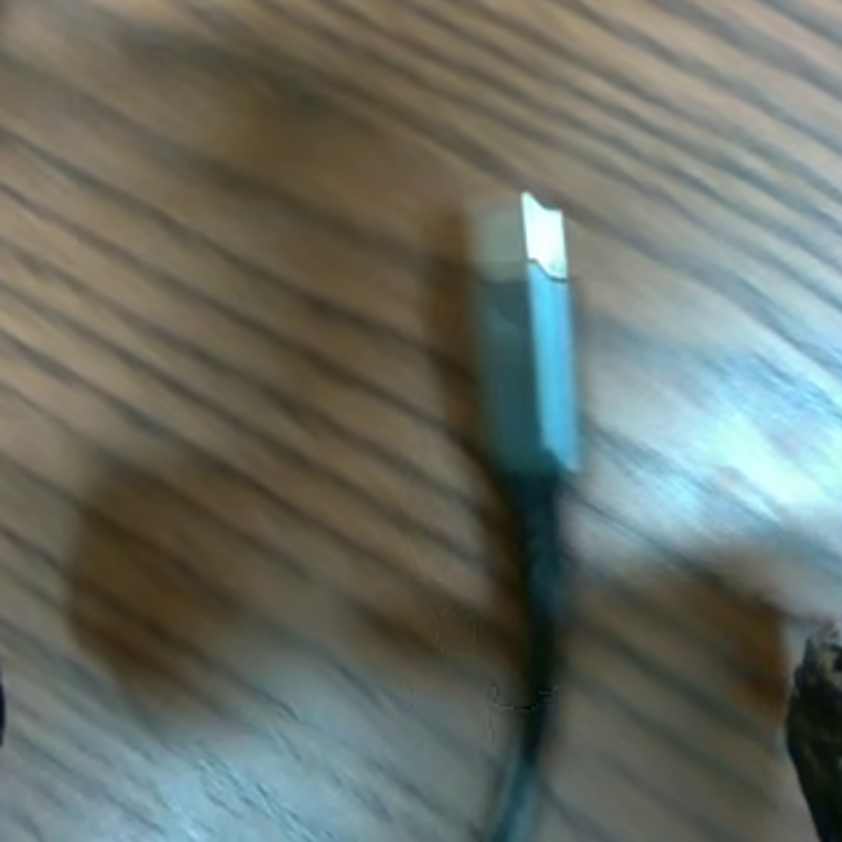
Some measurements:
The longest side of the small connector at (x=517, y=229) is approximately 3.5cm.
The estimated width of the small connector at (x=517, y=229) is 1.2cm.
